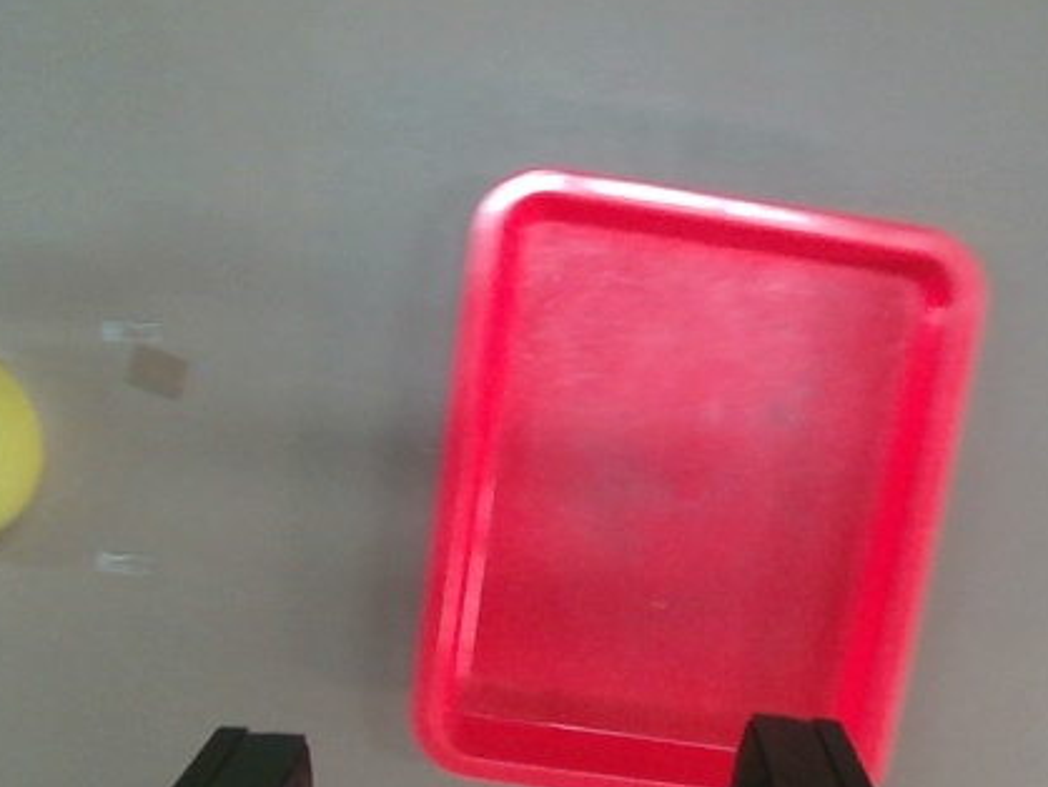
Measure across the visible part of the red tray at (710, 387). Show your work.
Physical size ≈ 26.2 cm
Edges: (447, 464), (934, 535)
Apparent size = √((934 - 447)² + (535 - 464)²) = 492 px
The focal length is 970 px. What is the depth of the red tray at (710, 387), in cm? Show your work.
Depth = focal length · physical size / apparent size = 970 · 26.2 / 492 = 51.7 cm
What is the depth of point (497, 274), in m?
0.501
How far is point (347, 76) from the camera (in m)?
0.503
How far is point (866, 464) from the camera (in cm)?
53.8
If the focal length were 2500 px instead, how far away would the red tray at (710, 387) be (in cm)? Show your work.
Depth = focal length · physical size / apparent size = 2500 · 26.2 / 492 = 133.1 cm
